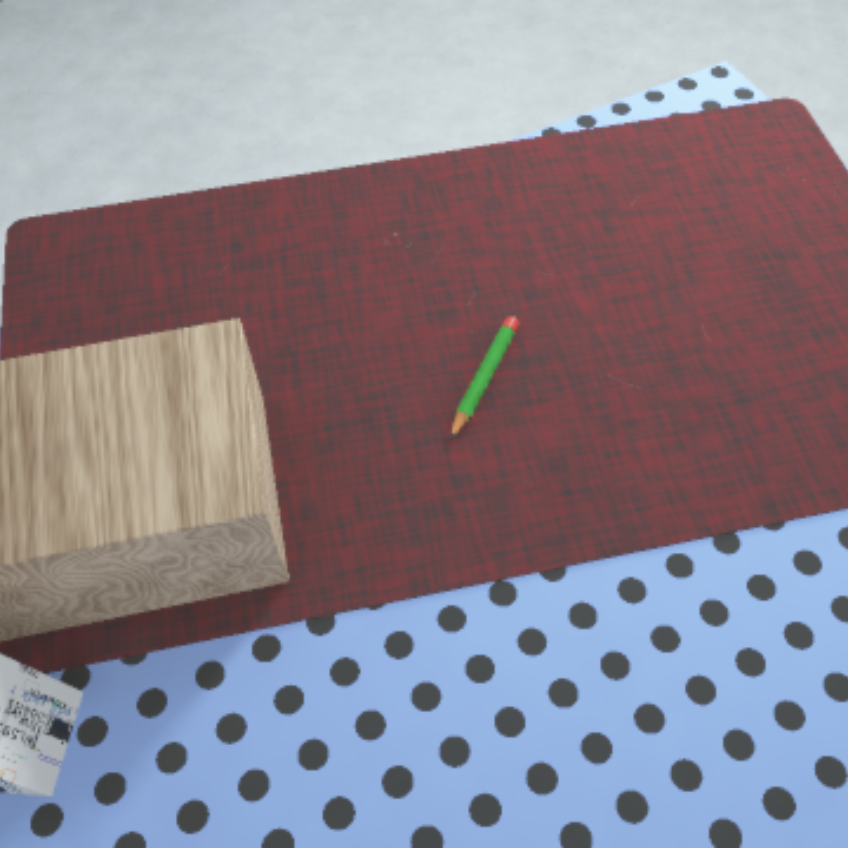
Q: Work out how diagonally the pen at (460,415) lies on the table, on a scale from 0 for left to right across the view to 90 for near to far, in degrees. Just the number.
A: 65
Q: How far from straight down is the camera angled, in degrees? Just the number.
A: 35
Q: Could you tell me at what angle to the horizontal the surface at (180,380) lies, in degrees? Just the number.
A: 0
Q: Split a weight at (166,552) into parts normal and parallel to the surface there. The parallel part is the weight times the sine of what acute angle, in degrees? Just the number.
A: 90
